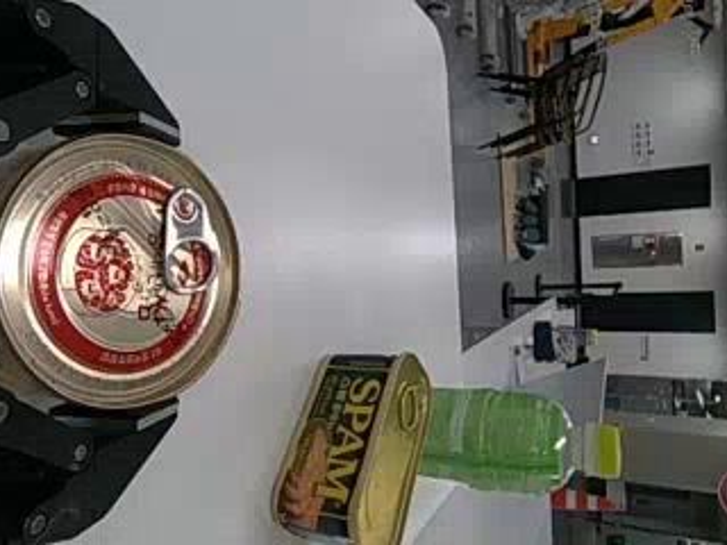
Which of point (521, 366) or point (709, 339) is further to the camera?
point (709, 339)

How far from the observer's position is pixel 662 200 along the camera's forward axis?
6.807 m

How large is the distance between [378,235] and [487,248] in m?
3.600

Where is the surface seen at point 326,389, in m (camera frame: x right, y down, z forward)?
(-0.020, 0.063, 0.265)

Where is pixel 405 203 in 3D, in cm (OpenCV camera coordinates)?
(3.4, -5.5, 39.2)

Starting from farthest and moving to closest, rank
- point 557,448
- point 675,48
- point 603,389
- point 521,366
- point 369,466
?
point 675,48, point 521,366, point 603,389, point 557,448, point 369,466

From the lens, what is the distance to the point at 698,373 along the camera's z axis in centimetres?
685.0

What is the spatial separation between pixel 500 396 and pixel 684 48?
8.173m

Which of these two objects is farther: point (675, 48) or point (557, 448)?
point (675, 48)

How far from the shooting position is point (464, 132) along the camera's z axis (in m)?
3.425

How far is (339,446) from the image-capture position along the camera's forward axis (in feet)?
0.788

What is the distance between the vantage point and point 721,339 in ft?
21.800

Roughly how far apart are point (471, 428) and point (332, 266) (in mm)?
130

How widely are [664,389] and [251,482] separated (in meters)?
8.416

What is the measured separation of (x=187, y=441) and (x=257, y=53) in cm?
18.0

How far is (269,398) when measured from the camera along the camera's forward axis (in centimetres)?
24.0

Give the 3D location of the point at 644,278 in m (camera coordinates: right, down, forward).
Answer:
(4.171, 0.085, 7.046)

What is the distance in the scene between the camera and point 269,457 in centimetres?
23.9

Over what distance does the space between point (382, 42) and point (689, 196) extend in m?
7.821

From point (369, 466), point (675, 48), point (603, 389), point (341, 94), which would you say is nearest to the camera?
point (369, 466)

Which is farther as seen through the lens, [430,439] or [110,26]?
[430,439]

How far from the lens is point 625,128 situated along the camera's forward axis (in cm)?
693.7

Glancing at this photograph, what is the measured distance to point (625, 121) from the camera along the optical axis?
22.733 feet
